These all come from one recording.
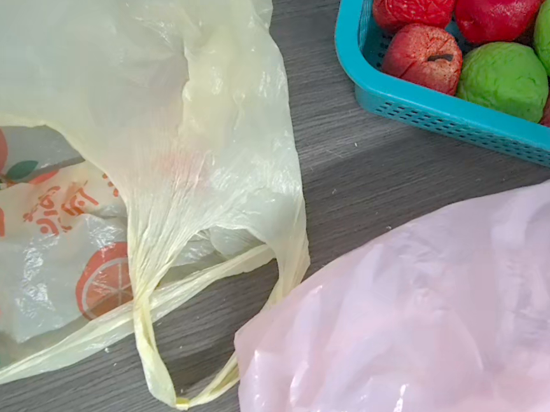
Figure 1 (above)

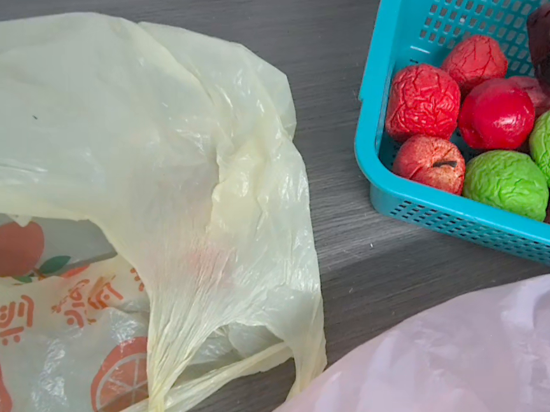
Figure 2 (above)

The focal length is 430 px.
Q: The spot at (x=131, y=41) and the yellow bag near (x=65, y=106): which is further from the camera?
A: the spot at (x=131, y=41)
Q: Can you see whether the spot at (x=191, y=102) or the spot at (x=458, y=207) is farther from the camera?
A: the spot at (x=191, y=102)
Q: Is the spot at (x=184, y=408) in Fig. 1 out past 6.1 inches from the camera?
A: yes
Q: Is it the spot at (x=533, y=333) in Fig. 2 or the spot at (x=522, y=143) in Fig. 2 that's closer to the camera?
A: the spot at (x=533, y=333) in Fig. 2
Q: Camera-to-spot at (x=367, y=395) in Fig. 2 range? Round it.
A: 9 inches
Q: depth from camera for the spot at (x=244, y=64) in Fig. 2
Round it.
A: 13 inches
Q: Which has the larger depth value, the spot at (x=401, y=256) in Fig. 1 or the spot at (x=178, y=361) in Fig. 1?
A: the spot at (x=178, y=361) in Fig. 1
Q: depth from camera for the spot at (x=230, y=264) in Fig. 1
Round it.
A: 12 inches
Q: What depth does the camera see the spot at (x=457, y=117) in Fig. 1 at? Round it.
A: 10 inches
